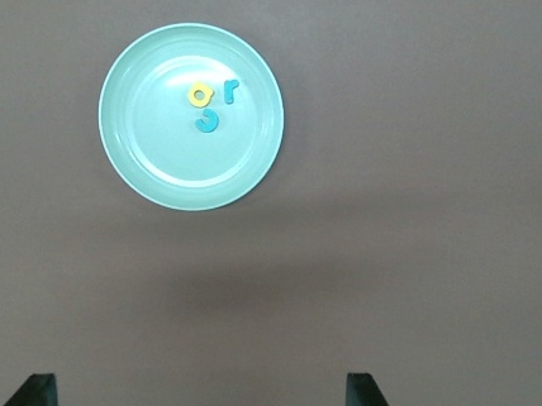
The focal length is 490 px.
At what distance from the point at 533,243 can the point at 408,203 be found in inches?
5.98

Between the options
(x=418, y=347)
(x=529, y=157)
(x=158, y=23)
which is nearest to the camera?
(x=158, y=23)

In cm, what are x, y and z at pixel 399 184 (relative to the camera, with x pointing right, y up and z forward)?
(14.3, 2.1, 56.1)

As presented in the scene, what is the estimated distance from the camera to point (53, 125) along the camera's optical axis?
0.535m

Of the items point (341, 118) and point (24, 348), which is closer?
point (341, 118)

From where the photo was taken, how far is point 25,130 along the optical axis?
1.754 ft

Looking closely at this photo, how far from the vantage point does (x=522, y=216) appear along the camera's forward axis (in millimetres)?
572

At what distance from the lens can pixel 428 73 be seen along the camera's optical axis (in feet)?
1.769

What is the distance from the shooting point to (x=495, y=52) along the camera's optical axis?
21.15 inches

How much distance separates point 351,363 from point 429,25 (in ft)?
1.292

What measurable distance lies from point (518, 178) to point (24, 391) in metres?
0.558

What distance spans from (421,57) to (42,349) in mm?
558

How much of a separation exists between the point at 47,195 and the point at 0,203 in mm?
57

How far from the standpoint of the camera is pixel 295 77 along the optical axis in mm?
535

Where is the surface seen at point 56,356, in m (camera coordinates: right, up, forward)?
(-0.265, -0.189, 0.586)

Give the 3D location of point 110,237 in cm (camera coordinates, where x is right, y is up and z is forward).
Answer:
(-18.7, -4.0, 56.1)

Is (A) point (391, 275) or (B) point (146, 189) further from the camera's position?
(A) point (391, 275)

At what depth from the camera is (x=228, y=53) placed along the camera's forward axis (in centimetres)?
51.8

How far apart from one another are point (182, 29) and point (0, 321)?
41.1 centimetres

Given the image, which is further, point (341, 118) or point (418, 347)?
point (418, 347)

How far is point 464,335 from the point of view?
23.51 inches

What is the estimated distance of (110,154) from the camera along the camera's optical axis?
51.9 cm

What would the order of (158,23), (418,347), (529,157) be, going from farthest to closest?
1. (418,347)
2. (529,157)
3. (158,23)
